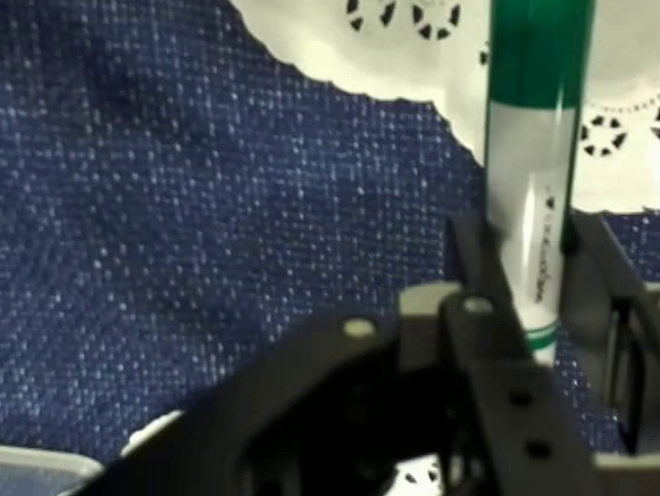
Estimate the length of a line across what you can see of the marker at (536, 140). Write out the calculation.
Actual size ≈ 1.7 cm
Endpoints: (487, 138), (577, 142)
Size in the image = √((577 - 487)² + (142 - 138)²) = 90 px
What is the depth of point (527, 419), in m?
0.094
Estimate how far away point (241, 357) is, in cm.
24.5
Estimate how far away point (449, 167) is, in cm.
21.6
